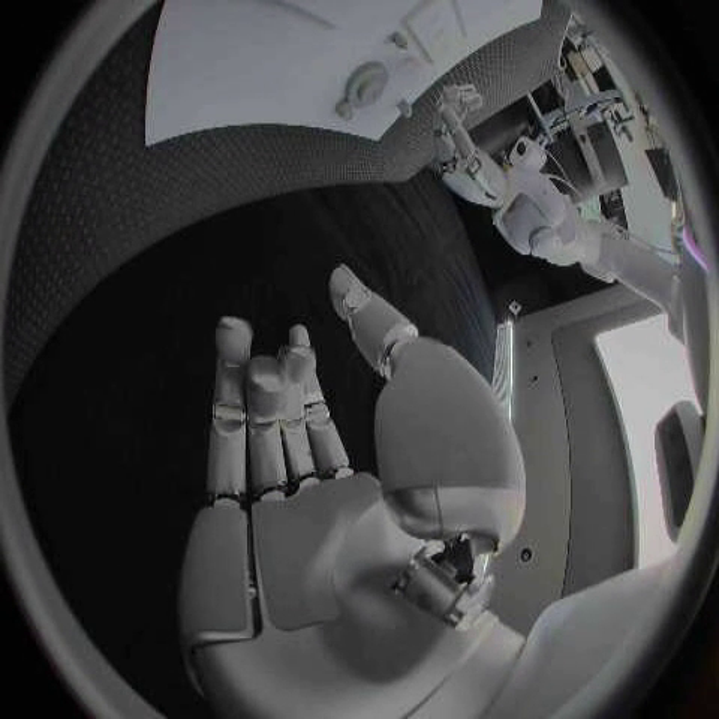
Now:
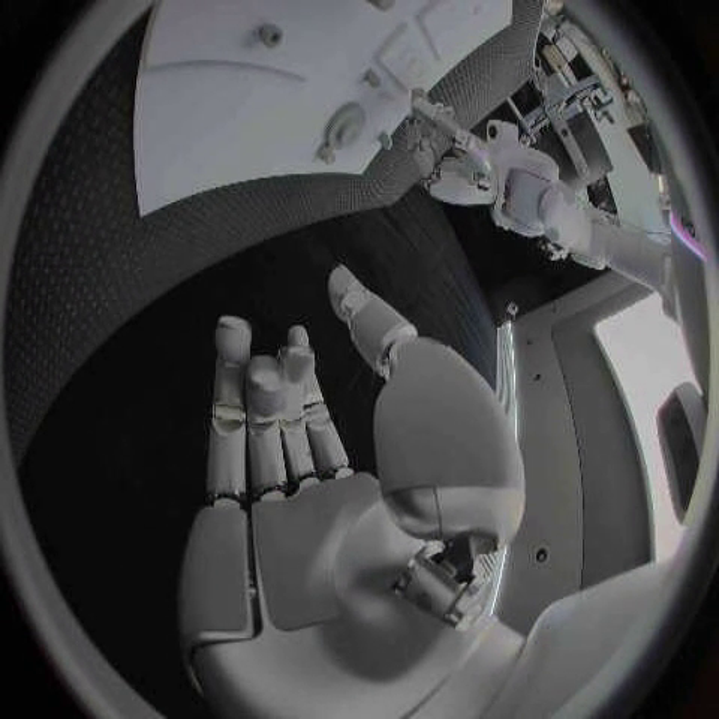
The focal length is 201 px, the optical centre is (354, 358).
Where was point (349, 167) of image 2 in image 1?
[366, 130]
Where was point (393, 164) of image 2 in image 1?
[409, 135]
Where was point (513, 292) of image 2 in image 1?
[516, 291]
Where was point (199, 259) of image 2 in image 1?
[203, 205]
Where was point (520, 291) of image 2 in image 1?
[524, 291]
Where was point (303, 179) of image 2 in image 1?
[318, 134]
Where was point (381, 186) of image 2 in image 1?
[394, 159]
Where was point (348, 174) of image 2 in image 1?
[364, 138]
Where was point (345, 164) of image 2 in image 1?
[362, 125]
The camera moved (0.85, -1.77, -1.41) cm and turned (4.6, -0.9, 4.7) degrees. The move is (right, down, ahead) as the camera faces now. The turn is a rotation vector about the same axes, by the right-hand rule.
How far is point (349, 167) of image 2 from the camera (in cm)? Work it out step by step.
Same point in image 1: (366, 130)
Lens distortion: too large to triangulate
Estimated depth ≈ 30.7 cm
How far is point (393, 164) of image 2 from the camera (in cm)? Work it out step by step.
Same point in image 1: (409, 135)
Lens distortion: too large to triangulate
Estimated depth ≈ 41.3 cm
